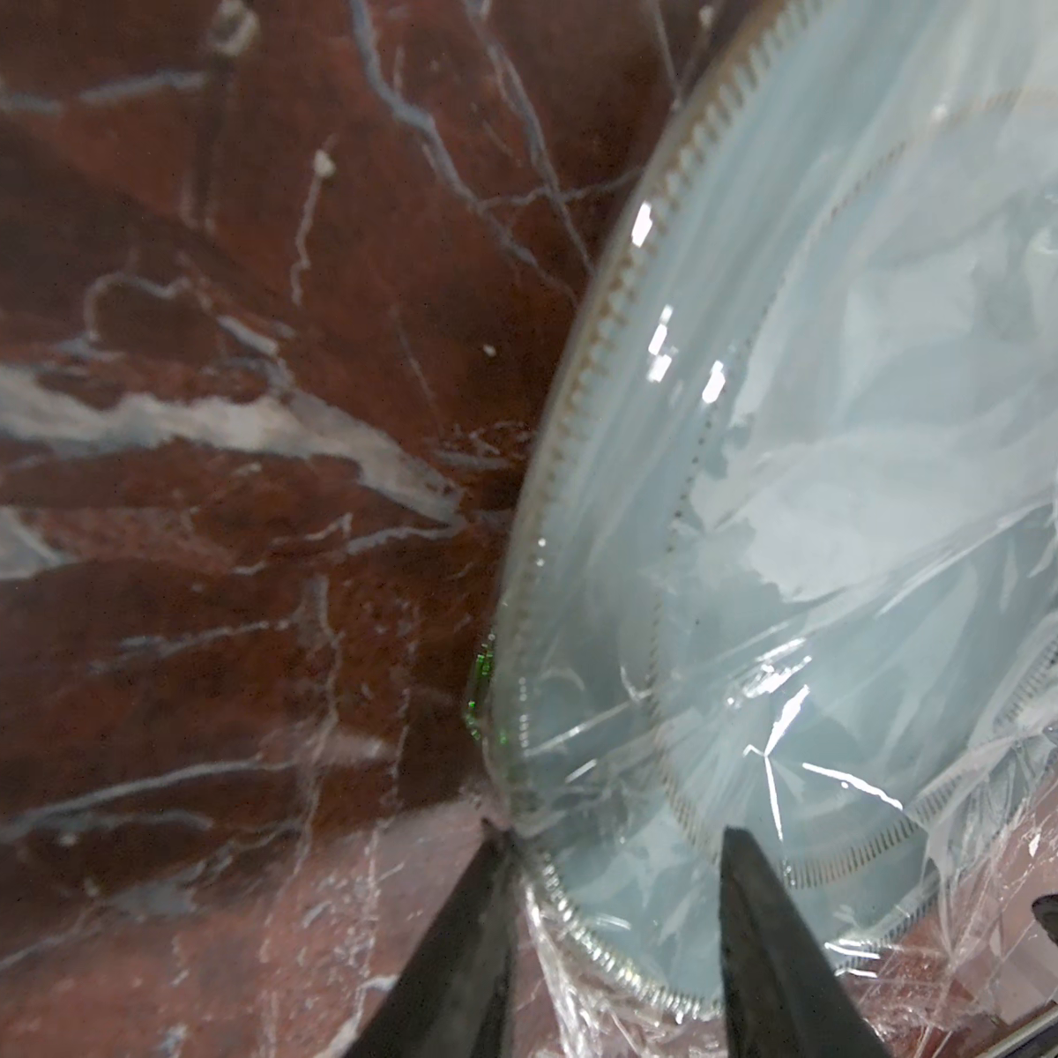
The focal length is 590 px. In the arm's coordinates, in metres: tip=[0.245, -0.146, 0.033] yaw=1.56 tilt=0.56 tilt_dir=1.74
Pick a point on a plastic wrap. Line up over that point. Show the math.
Plastic wrap: at (942, 526)
Spot straight below the gripper: (593, 823)
Error right in the image ≈ 0.086 m
Error up in the image ≈ 0.035 m
Image right, in the arm's axes = (cos(yaw), sin(yaw)) = (cos(1.56), sin(1.56)) = (0.011, 1.000)
Image up, in the arm's axes = (-sin(yaw), cos(yaw)) = (-1.000, 0.011)
Move = error right × image right + error up × image up = 0.086 × (0.011, 1.000) + 0.035 × (-1.000, 0.011) = (-0.034, 0.086) m
New position = tip + move = (0.245, -0.146) + (-0.034, 0.086) = (0.211, -0.060) m
Length of the move = √((-0.034)² + 0.086²) = 0.092 m
Lined up already (within 0.02 m)? 0.092 ≥ 0.02, so no
